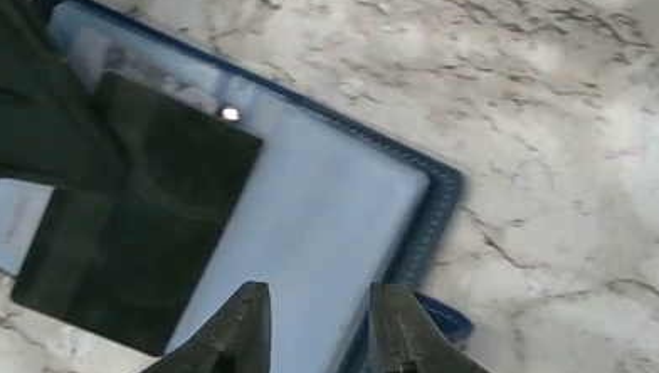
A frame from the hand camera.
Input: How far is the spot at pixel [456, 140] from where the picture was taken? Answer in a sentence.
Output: The spot at pixel [456, 140] lies at roughly 22.0 cm from the camera.
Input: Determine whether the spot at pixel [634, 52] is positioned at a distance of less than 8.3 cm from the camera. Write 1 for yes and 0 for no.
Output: 0
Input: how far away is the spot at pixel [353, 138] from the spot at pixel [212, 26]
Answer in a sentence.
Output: The distance of the spot at pixel [212, 26] from the spot at pixel [353, 138] is about 6.2 cm.
